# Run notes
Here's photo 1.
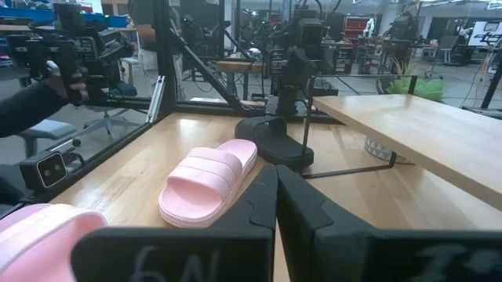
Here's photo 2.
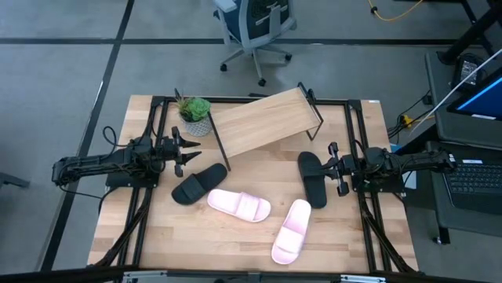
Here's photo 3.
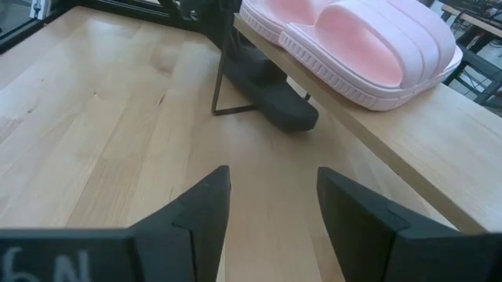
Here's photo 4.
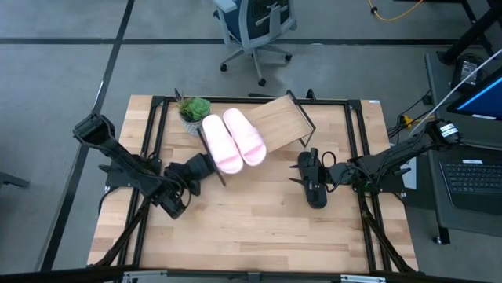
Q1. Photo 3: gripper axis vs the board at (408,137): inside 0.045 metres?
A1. Nope

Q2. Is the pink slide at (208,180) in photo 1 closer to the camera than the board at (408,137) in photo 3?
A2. Nope

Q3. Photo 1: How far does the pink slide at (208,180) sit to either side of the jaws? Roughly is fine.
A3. Left 0.07 metres

